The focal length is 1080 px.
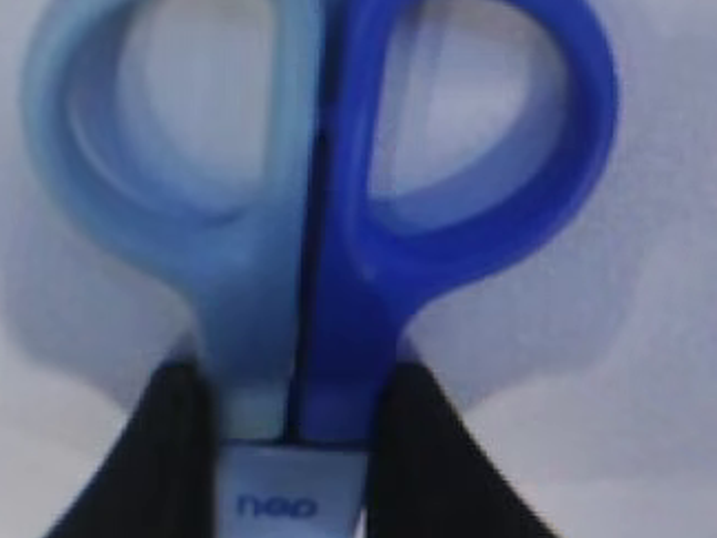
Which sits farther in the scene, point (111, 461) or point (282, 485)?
point (282, 485)

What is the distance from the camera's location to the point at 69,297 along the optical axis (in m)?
0.11

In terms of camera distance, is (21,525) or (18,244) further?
(21,525)

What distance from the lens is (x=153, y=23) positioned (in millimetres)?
93

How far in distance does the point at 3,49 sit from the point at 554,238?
54 mm

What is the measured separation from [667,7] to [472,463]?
0.04m

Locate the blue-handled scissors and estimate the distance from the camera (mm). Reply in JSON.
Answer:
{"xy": [317, 151], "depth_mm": 99}

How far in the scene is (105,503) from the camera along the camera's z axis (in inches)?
3.48

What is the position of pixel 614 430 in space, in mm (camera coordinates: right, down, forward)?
(29, 18, 127)

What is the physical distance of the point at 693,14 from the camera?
0.319 ft

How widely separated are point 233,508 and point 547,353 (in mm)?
38

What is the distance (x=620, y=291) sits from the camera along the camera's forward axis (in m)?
0.12

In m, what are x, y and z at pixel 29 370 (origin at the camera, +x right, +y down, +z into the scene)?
(-0.036, 0.011, 0.118)

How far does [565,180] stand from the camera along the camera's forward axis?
0.10 meters

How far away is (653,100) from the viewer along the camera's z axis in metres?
0.10

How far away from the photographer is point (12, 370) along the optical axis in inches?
4.65

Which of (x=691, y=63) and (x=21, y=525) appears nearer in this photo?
(x=691, y=63)
